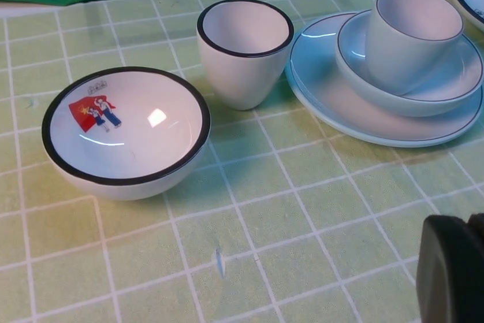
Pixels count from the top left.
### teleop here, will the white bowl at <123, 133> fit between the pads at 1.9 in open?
No

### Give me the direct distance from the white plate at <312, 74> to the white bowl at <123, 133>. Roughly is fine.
7 in

